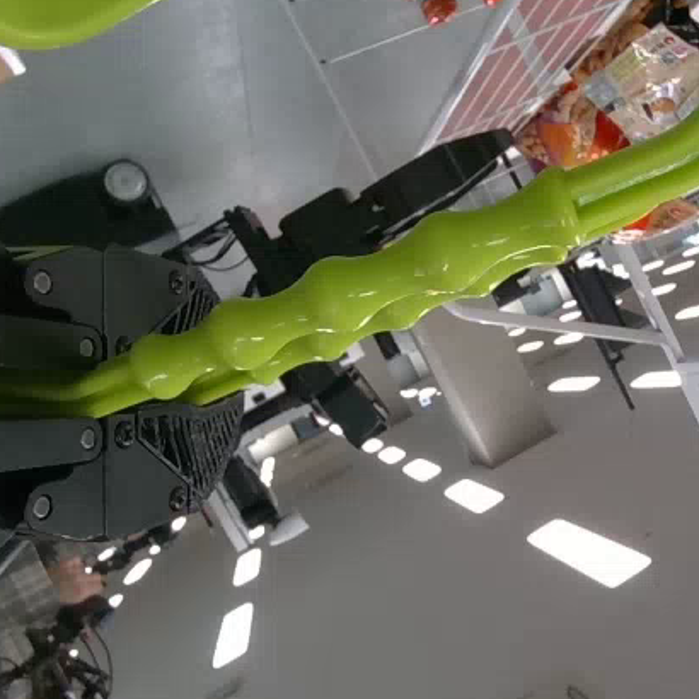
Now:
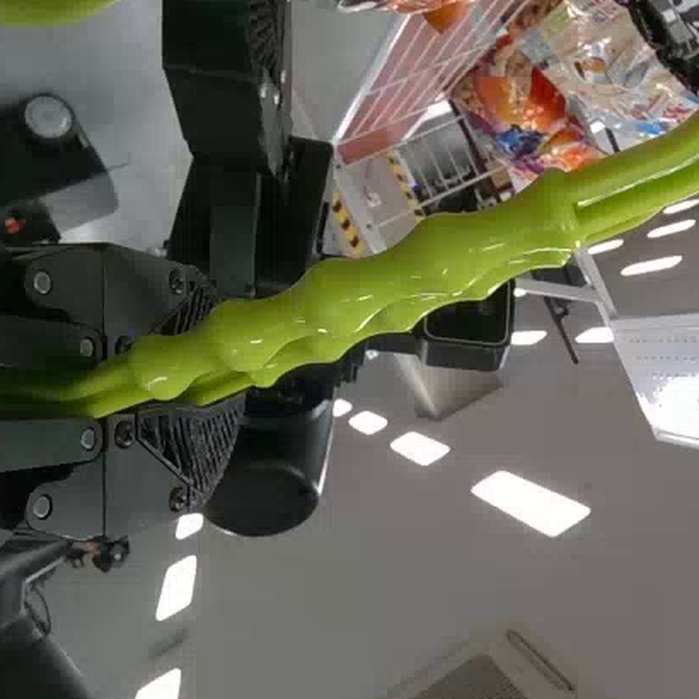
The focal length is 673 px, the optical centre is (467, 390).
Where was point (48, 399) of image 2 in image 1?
on the gripper
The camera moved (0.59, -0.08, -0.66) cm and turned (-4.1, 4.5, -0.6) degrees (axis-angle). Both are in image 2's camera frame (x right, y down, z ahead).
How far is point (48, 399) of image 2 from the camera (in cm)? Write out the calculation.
Same point in image 1: it moves with the camera, so can't triangulate
Estimated depth: about 12.6 cm
